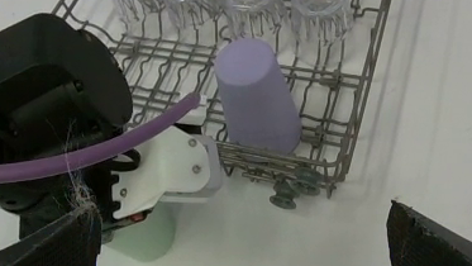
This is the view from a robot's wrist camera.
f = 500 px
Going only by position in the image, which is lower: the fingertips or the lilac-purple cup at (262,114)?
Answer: In the image, the fingertips appear lower than the lilac-purple cup at (262,114).
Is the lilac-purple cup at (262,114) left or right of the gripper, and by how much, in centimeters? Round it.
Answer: I'd say 2 cm right.
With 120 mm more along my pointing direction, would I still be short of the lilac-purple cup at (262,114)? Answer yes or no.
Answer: yes
